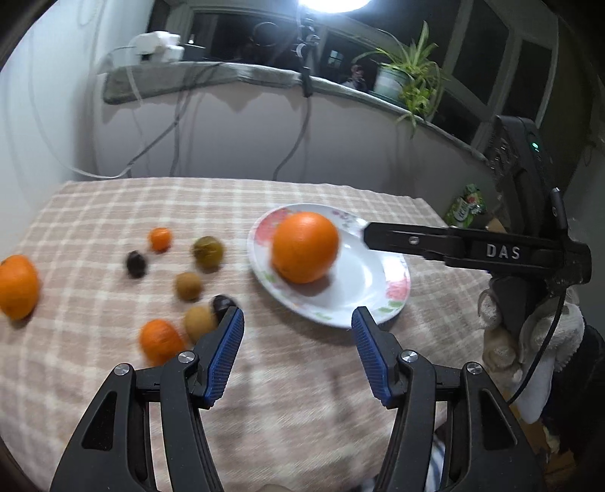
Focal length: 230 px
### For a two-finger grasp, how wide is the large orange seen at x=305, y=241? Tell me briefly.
6.2 centimetres

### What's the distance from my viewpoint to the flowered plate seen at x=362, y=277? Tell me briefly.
It's 26.1 centimetres away.

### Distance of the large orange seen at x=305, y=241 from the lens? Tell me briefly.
20.0 centimetres from the camera.

